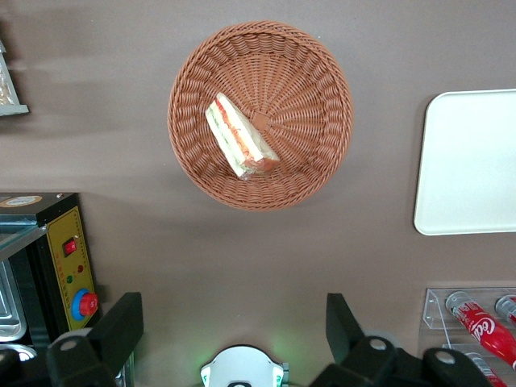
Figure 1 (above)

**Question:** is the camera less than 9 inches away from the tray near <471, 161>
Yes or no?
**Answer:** No.

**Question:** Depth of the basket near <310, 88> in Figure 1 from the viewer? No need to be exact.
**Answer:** 20 inches.

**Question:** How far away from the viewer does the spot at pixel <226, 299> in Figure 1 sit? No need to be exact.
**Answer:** 26 inches.

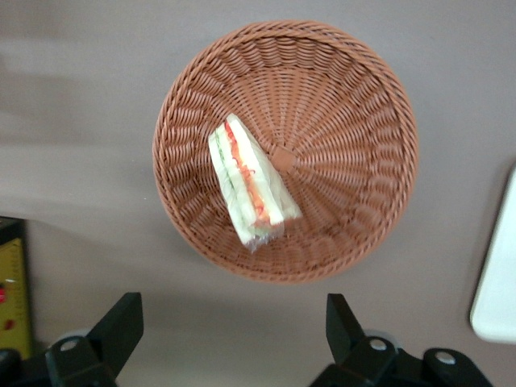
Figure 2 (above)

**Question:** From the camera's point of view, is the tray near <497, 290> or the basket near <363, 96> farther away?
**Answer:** The tray.

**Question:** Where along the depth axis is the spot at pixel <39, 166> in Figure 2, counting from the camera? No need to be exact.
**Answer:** 16 inches.

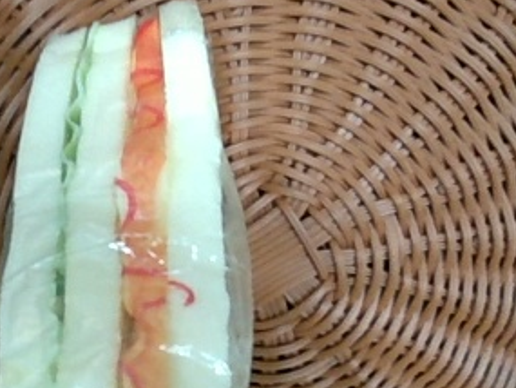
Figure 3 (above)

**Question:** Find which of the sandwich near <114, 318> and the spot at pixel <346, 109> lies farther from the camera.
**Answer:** The spot at pixel <346, 109>.

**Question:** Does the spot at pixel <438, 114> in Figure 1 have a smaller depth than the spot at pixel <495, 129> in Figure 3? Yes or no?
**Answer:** No.

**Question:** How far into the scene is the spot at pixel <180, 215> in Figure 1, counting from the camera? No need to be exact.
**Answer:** 24 inches.

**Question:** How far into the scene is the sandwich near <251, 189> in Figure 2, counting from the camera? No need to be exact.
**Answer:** 12 inches.

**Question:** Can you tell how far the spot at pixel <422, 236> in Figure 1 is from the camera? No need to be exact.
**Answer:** 24 inches.

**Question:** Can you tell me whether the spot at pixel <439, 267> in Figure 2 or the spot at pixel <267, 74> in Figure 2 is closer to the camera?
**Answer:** The spot at pixel <267, 74> in Figure 2.

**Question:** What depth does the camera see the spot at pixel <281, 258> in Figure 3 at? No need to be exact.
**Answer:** 9 inches.

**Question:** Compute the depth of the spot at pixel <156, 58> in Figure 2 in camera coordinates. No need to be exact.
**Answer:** 15 inches.

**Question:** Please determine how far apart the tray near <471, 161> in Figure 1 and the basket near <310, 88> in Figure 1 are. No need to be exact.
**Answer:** 13 inches.

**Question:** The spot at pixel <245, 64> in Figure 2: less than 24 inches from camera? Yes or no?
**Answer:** Yes.

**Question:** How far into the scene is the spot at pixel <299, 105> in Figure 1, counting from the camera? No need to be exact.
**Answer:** 21 inches.

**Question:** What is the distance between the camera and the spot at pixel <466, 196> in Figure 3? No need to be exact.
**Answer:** 9 inches.

